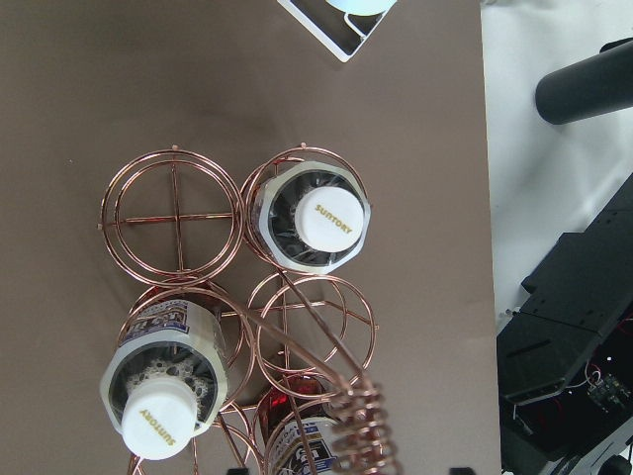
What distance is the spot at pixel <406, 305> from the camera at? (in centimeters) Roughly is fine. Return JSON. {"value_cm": 47}
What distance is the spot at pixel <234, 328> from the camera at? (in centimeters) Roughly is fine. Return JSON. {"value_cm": 42}
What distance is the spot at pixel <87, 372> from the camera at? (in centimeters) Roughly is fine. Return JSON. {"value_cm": 38}
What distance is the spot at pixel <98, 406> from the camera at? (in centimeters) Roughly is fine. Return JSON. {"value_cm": 39}
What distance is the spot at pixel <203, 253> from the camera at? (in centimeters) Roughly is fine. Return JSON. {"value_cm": 41}
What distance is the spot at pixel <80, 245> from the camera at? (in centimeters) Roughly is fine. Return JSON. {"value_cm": 38}
